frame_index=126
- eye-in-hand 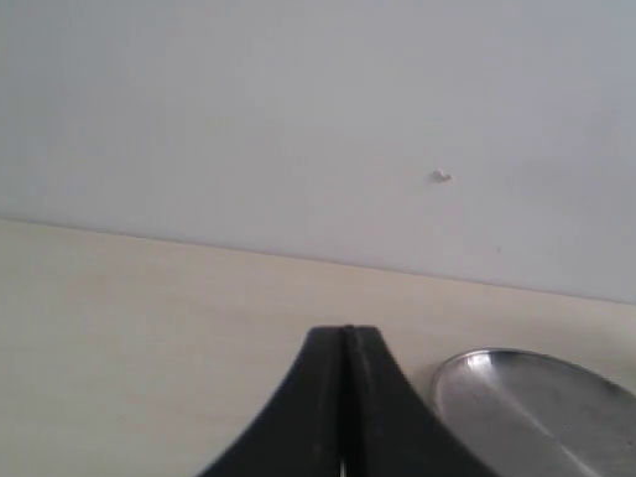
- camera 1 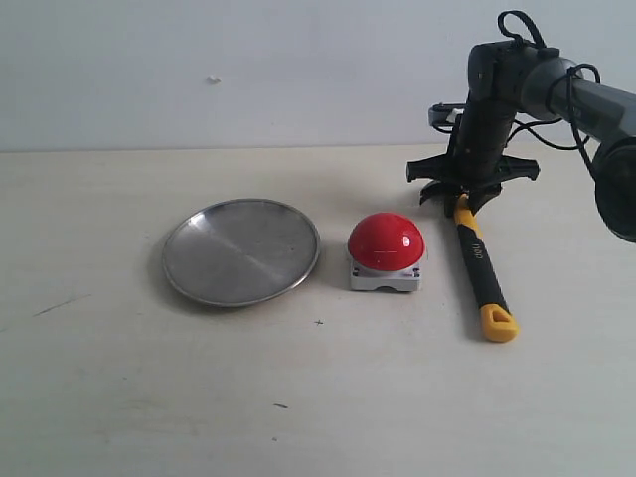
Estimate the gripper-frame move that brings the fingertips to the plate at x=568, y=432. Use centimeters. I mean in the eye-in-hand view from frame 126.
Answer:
Right by 17.3 cm; down by 25.8 cm; forward by 28.3 cm
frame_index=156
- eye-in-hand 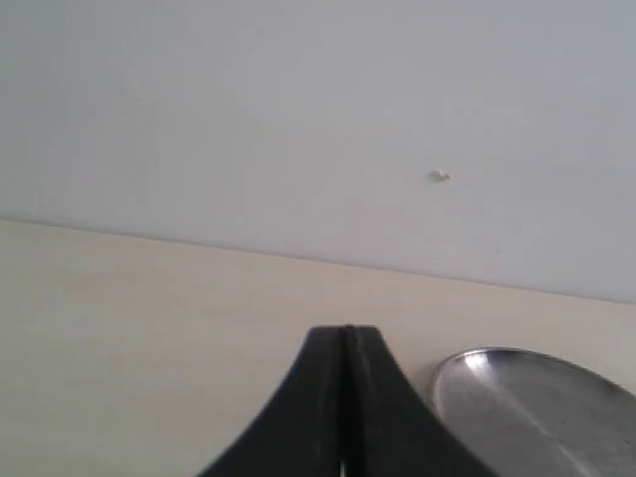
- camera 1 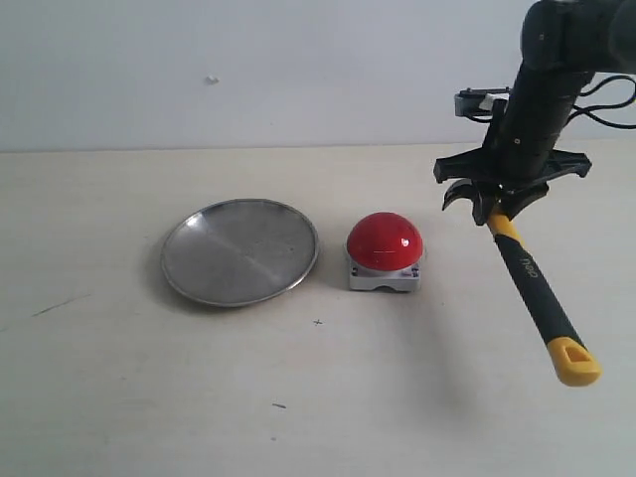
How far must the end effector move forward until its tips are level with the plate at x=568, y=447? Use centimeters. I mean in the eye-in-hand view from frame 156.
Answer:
26.5 cm
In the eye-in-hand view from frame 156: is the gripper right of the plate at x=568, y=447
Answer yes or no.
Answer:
No
